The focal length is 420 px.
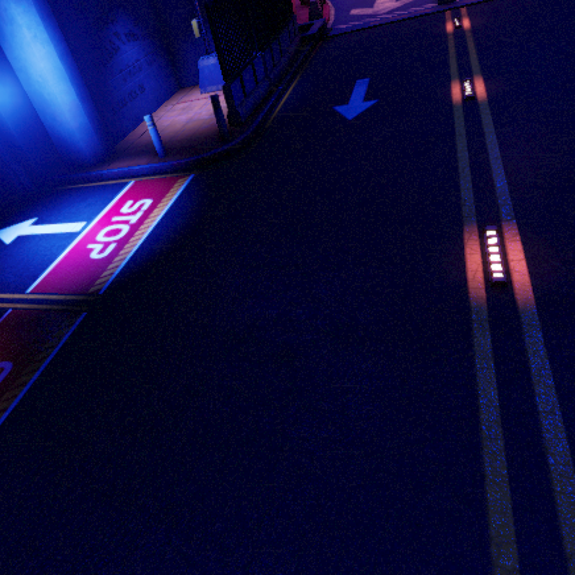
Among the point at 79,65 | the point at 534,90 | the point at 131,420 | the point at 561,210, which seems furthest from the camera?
the point at 79,65

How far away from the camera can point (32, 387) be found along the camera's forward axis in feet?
18.1

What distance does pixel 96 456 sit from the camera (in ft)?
14.7

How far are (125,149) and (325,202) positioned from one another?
732 cm

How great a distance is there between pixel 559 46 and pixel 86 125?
472 inches

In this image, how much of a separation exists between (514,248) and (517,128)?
3.73 meters

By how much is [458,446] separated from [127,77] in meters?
13.9

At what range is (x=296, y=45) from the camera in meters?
16.1

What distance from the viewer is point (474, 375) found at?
4594mm

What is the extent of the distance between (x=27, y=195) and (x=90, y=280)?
246 inches

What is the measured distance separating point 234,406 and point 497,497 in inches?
103

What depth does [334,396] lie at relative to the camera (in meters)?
4.65

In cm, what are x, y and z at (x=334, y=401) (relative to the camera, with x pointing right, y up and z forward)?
(48, -124, 460)

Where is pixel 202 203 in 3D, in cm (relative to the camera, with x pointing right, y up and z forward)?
(-184, 175, 883)

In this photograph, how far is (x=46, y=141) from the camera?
12.3 metres

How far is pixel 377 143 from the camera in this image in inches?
367

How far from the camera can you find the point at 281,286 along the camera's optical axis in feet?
20.5

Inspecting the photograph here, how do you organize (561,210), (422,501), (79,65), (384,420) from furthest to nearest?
(79,65) > (561,210) > (384,420) > (422,501)

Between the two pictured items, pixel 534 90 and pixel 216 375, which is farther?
pixel 534 90

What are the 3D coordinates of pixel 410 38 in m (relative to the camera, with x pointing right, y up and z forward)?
(3.90, 8.11, 14.87)

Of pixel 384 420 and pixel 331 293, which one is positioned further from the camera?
pixel 331 293

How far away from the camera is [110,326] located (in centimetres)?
626

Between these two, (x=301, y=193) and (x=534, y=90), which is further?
(x=534, y=90)
